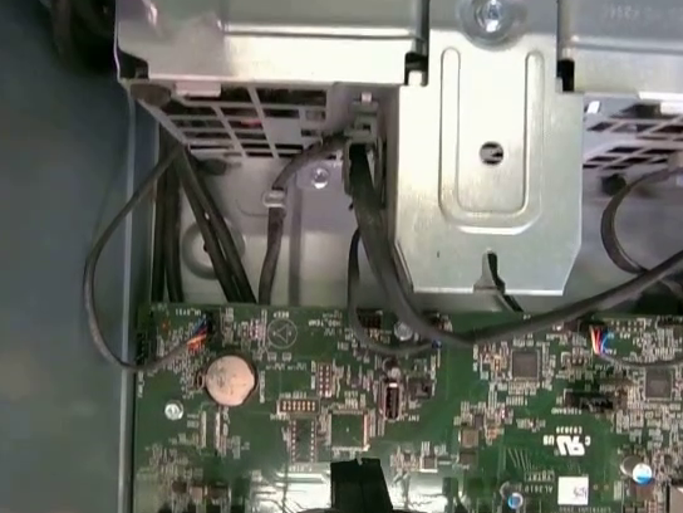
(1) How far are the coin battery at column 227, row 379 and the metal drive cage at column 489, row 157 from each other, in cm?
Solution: ~13.1 cm
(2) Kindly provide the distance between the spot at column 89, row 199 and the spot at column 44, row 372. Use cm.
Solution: ~5.9 cm
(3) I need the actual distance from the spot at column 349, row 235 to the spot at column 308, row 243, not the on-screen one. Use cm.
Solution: ~1.9 cm
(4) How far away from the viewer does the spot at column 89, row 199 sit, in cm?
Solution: ~16.7 cm
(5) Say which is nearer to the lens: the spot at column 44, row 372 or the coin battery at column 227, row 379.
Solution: the spot at column 44, row 372
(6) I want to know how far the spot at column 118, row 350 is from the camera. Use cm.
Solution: ~19.0 cm
